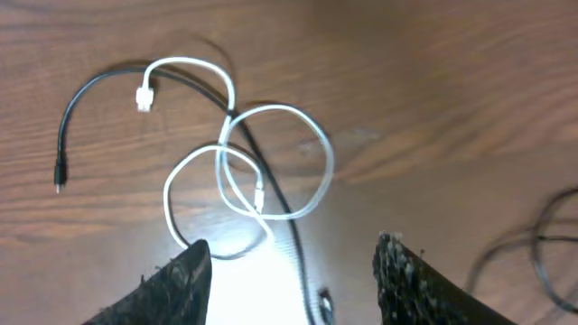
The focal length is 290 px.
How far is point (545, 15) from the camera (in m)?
0.290
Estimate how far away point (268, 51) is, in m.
0.287
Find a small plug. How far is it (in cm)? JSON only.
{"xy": [145, 93], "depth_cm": 28.4}
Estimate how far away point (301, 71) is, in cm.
29.0
